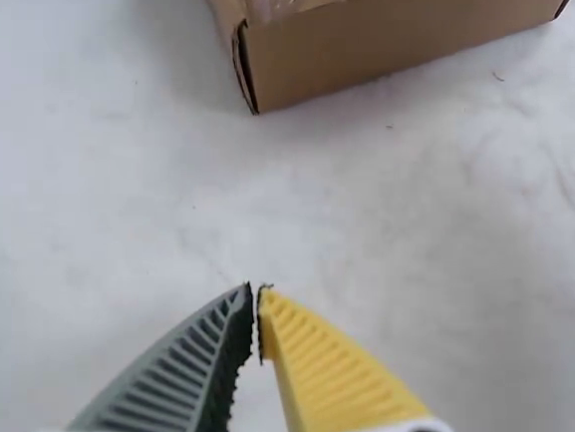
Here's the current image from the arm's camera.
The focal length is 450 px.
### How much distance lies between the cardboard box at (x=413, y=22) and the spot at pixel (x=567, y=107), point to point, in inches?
They're about 3.3 inches apart.

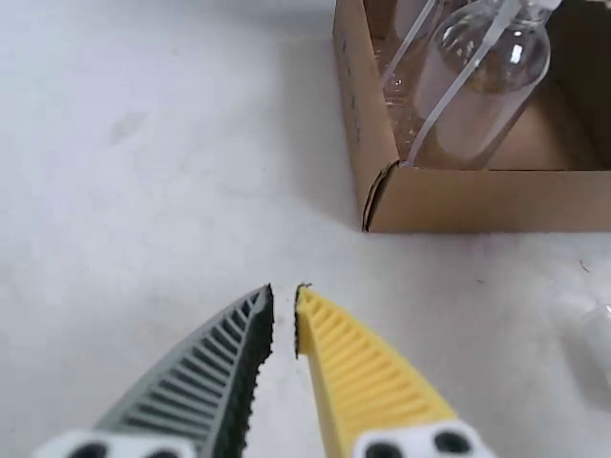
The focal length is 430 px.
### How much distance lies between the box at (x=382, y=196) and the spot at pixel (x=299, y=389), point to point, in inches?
They're about 3.5 inches apart.

